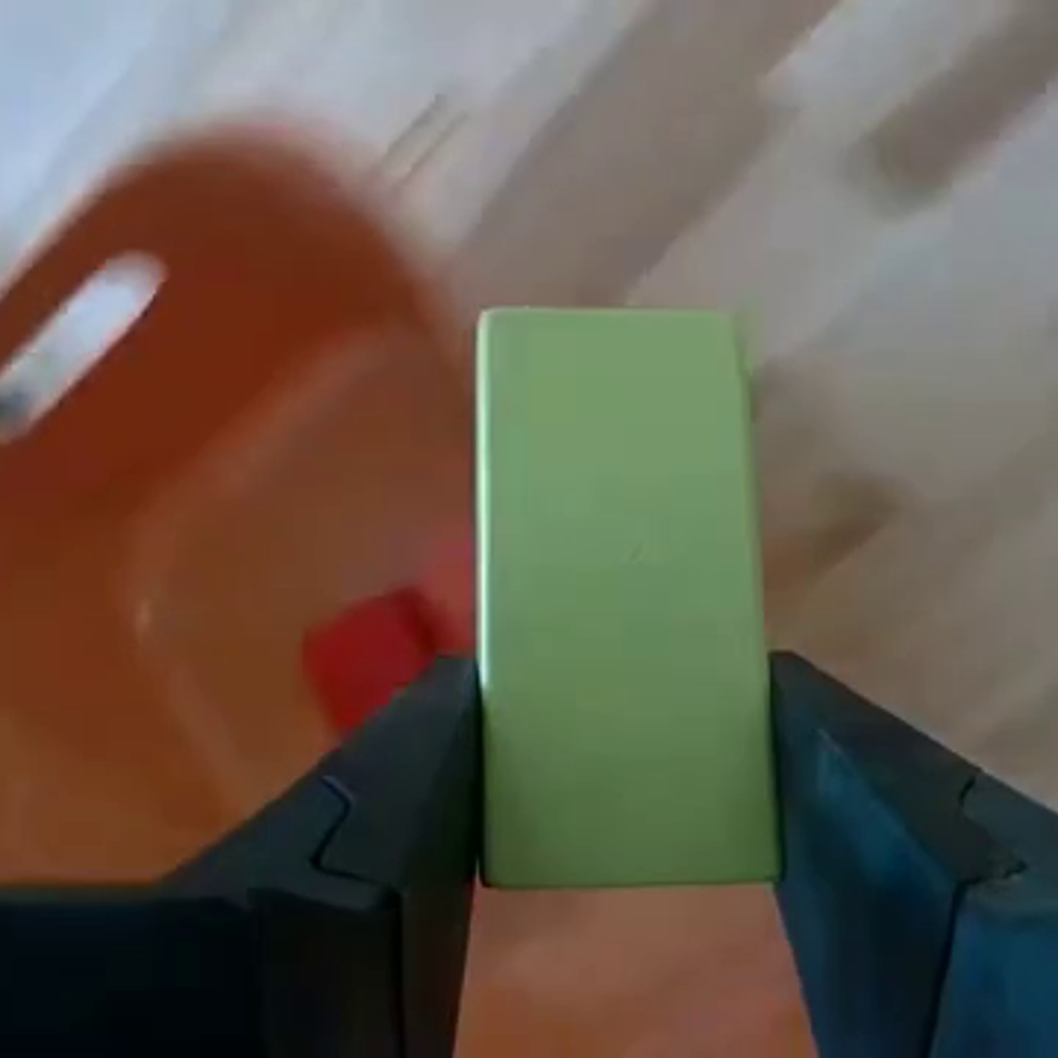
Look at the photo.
(1) What's the minimum gripper opening that fits around the green block in cm? Leave out the unit.
Solution: 2.9
(2) Compute the real length of the green block. Answer in cm. Leave out the unit.
Solution: 6.0
(3) How far back from the lens is the green block in cm? Leave out the unit.
Solution: 9.3
